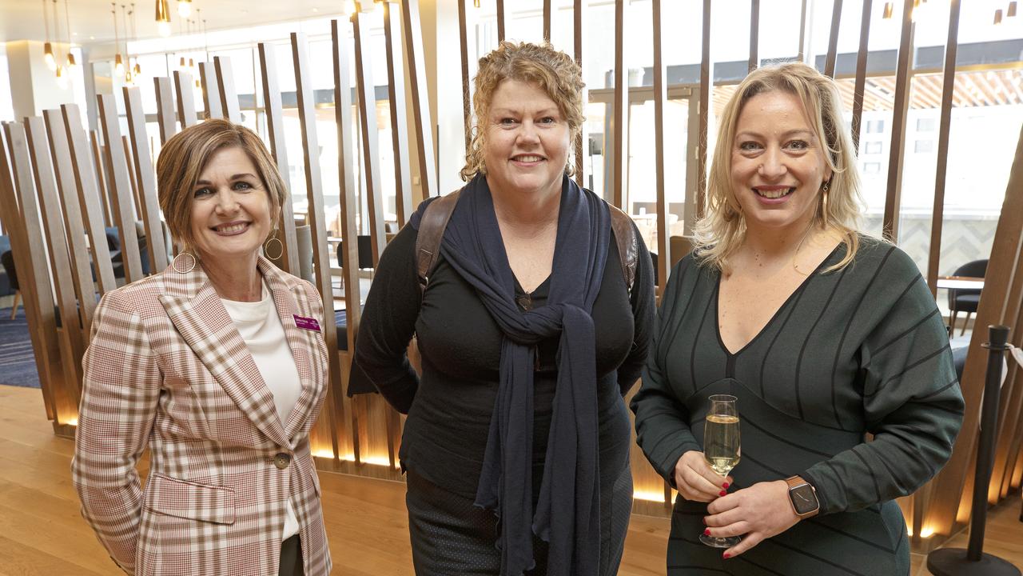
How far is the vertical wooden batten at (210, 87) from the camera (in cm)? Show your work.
Edge pixels: (206, 62), (214, 118)
Physical size ≈ 33.3 cm
Size in the image = √((214 − 206)² + (118 − 62)²) = 57 px
Focal length ≈ 760 px
Depth = focal length × physical size / size in the image = 760 × 33.3 / 57 = 444.0 cm
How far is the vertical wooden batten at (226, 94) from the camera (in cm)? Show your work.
Edge pixels: (219, 55), (234, 123)
Physical size ≈ 39.0 cm
Size in the image = √((234 − 219)² + (123 − 55)²) = 70 px
Depth = focal length × physical size / size in the image = 760 × 39.0 / 70 = 423.4 cm
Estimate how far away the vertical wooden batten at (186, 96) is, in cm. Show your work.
Edge pixels: (182, 71), (189, 126)
Physical size ≈ 32.9 cm
Size in the image = √((189 − 182)² + (126 − 71)²) = 55 px
Depth = focal length × physical size / size in the image = 760 × 32.9 / 55 = 454.6 cm
